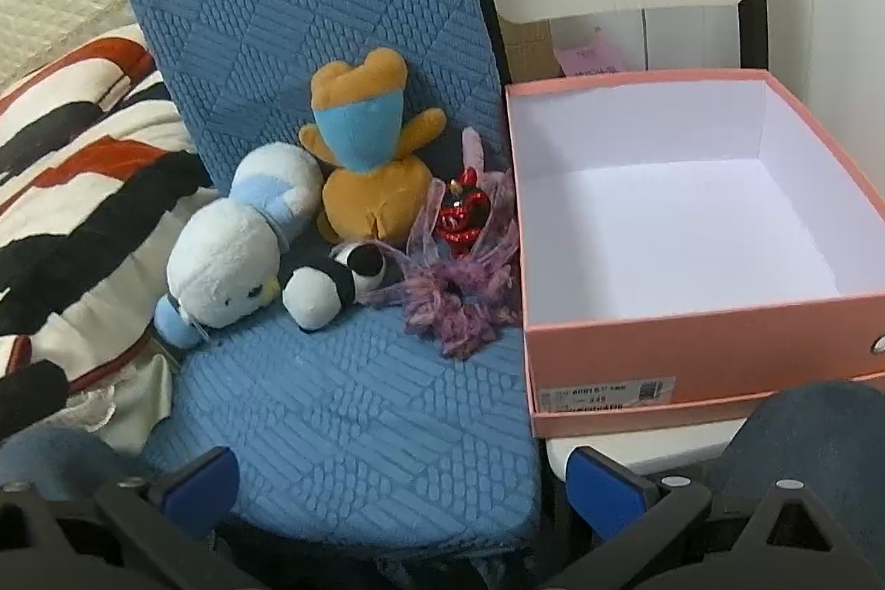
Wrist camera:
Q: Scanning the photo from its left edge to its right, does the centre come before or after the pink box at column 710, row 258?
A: before
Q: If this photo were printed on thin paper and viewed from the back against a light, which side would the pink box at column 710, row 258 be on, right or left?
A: left
